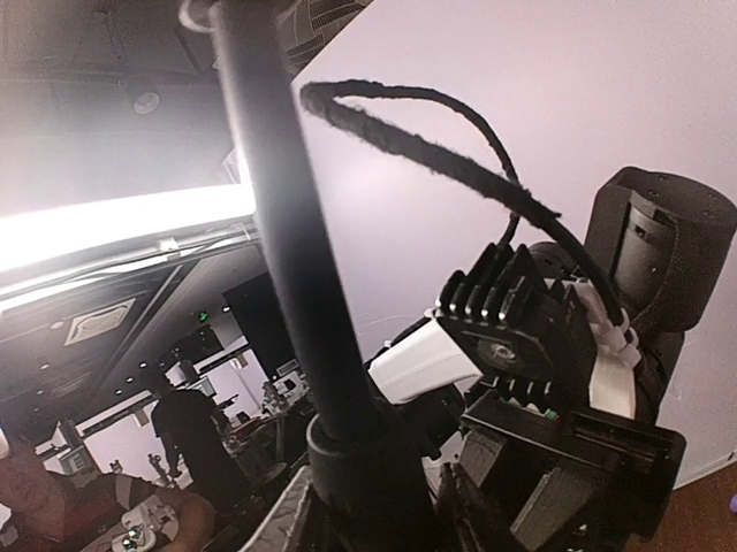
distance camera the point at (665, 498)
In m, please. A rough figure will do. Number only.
0.10
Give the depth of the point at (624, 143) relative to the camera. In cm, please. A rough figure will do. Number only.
44
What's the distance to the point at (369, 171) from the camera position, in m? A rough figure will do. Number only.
0.62
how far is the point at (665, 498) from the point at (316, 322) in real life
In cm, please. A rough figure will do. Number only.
15
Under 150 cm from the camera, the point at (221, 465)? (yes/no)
no
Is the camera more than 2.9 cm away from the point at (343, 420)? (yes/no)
yes
